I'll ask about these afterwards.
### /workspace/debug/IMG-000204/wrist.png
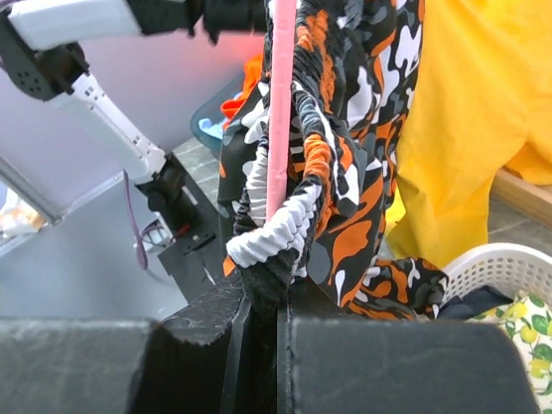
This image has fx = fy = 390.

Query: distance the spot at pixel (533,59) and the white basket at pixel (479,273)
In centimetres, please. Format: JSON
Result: {"estimate_cm": 31.0}
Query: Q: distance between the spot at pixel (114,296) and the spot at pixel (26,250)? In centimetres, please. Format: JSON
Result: {"estimate_cm": 33.0}
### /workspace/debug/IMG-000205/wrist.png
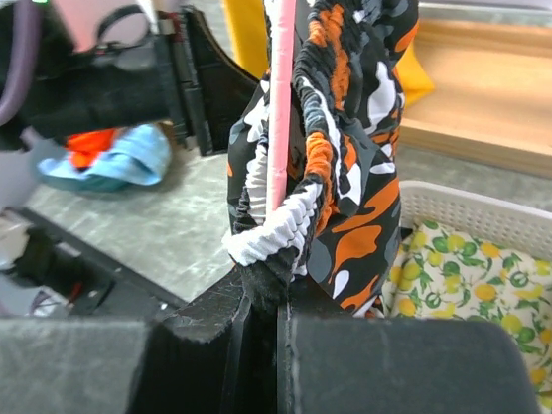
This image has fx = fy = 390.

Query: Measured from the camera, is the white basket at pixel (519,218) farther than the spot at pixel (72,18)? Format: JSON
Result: {"estimate": false}
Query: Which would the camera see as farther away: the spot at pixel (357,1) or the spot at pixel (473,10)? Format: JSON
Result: {"estimate": "spot at pixel (473,10)"}
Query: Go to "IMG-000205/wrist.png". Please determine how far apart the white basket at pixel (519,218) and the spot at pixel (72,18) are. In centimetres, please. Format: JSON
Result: {"estimate_cm": 95.8}
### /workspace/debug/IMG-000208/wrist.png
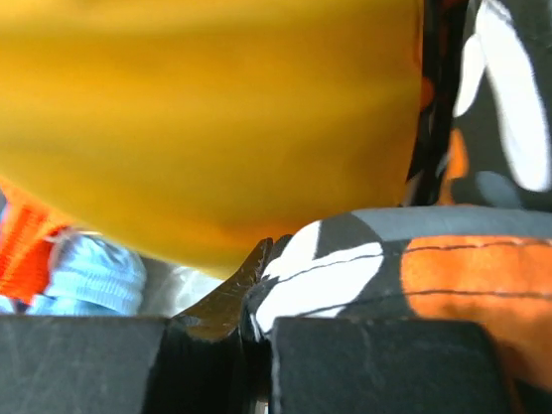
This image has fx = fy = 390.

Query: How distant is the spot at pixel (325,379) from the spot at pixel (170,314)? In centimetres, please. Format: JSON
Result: {"estimate_cm": 48.8}
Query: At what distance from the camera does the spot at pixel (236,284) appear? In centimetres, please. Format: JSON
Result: {"estimate_cm": 9.9}
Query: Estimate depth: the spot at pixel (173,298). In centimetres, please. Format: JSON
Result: {"estimate_cm": 49.0}
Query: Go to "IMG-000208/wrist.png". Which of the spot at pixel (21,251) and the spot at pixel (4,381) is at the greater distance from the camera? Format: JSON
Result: {"estimate": "spot at pixel (21,251)"}
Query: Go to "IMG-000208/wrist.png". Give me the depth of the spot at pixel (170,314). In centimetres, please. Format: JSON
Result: {"estimate_cm": 48.5}
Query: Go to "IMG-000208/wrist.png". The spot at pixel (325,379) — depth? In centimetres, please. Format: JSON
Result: {"estimate_cm": 3.1}
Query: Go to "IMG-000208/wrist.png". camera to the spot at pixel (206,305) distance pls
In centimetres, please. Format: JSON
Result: {"estimate_cm": 8.8}
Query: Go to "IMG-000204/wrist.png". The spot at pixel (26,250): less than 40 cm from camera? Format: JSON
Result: {"estimate": false}
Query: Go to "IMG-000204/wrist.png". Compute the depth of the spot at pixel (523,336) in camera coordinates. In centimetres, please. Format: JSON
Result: {"estimate_cm": 44.8}
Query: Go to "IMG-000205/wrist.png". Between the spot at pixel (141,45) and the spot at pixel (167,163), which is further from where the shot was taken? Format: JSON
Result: {"estimate": "spot at pixel (167,163)"}
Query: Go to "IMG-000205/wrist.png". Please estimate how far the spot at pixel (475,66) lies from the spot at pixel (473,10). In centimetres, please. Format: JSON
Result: {"estimate_cm": 15.6}
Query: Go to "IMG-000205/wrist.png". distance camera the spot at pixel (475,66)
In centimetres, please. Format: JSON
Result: {"estimate_cm": 64.7}
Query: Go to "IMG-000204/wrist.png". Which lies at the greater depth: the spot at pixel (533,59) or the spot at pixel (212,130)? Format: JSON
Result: {"estimate": "spot at pixel (212,130)"}
